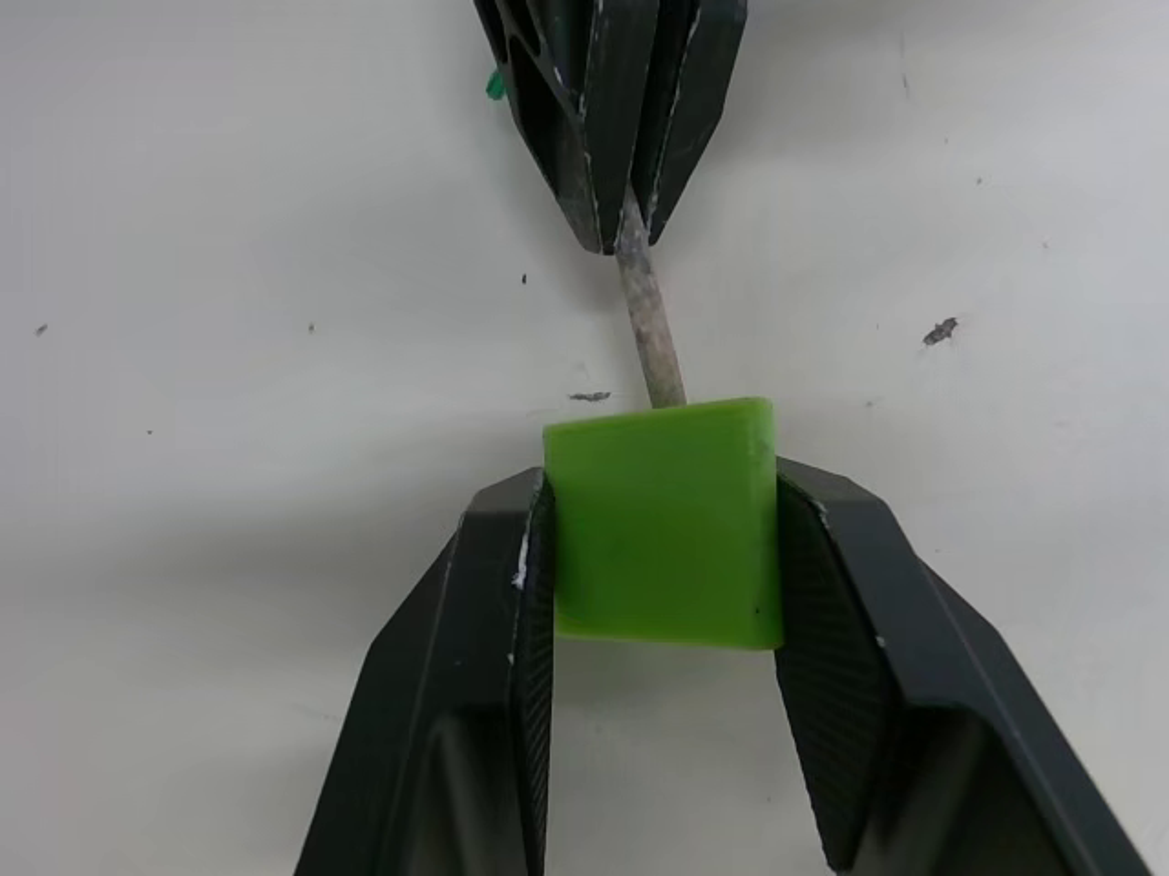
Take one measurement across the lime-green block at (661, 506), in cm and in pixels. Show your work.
True size ~ 2.7 cm
Edges: (658, 411), (666, 640)
Apparent size = sqrt((666 - 658)**2 + (640 - 411)**2) = 229 px
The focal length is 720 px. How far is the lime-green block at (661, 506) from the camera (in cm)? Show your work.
Distance = focal length * true size / apparent size = 720 * 2.7 / 229 = 8.5 cm
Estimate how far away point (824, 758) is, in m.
0.07
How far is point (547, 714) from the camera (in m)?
0.08
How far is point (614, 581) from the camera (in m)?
0.09
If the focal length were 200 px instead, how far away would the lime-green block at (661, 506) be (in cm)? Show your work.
Distance = focal length * true size / apparent size = 200 * 2.7 / 229 = 2.4 cm
